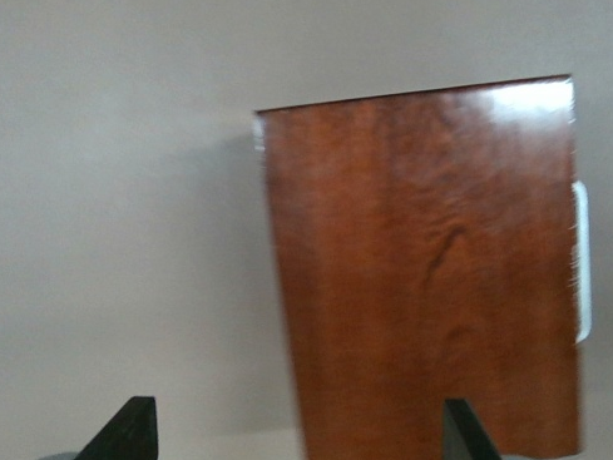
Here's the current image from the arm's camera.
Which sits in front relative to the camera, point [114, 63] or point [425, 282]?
point [425, 282]
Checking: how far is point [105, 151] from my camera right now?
about 622 mm
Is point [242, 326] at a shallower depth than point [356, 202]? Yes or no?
no
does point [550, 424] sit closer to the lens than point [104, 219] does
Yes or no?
yes
